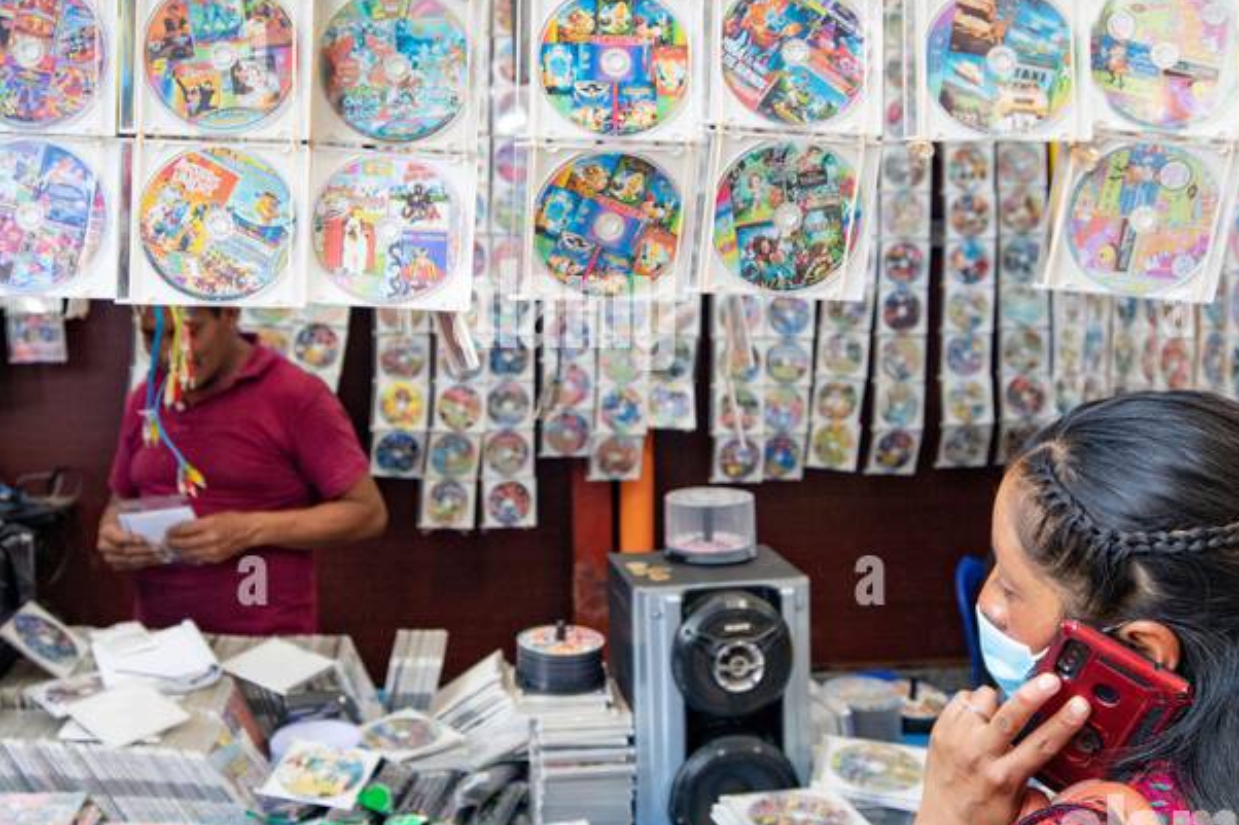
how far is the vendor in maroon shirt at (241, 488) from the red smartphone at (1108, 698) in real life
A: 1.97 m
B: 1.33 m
A: 1.97 m
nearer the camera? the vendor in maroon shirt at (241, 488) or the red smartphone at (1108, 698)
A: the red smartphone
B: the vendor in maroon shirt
A: the red smartphone
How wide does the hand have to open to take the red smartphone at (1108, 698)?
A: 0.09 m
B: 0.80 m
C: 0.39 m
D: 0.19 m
A: 0.09 m
